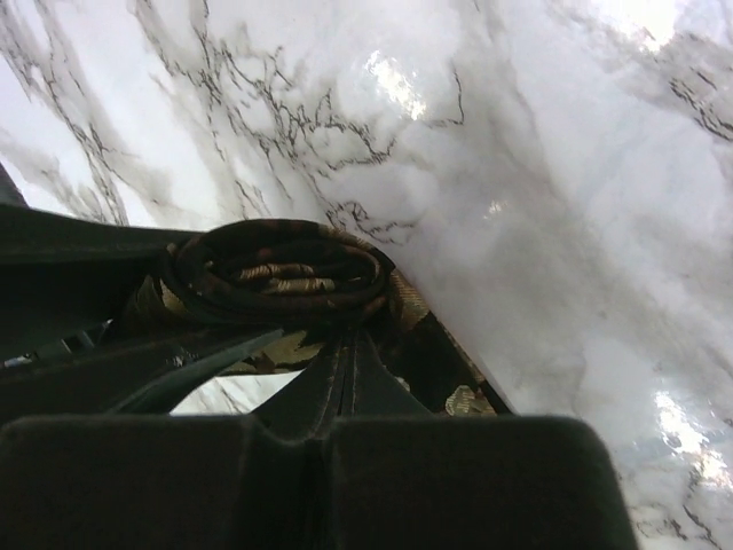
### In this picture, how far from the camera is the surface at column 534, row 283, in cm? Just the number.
13.4

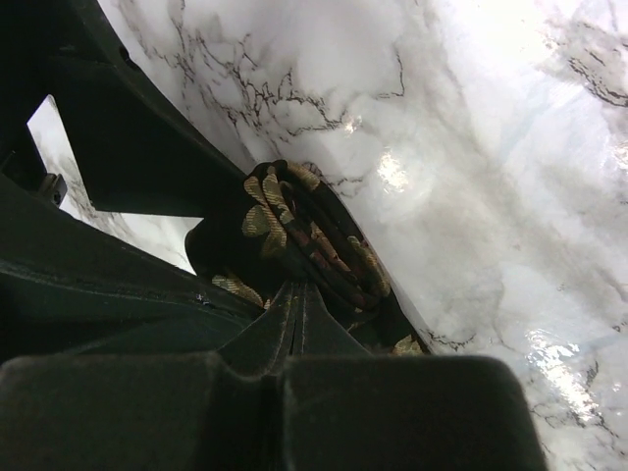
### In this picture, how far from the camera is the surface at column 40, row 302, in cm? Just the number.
9.6

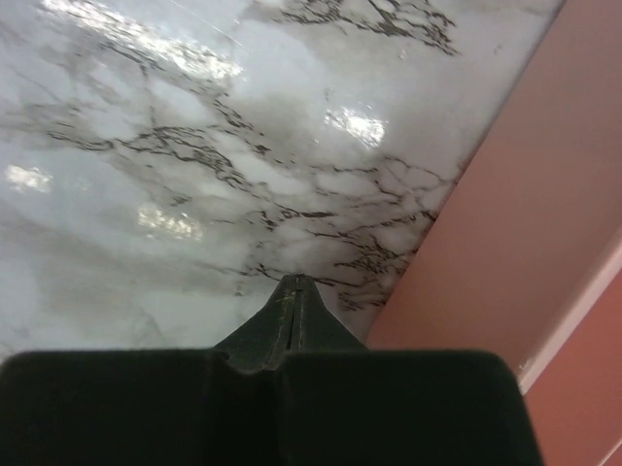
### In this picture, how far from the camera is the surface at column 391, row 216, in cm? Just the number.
15.4

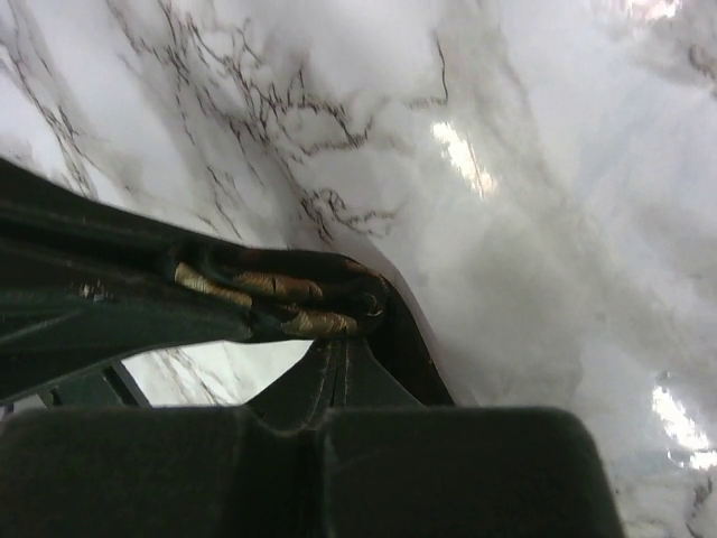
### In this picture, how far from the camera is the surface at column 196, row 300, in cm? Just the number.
9.7

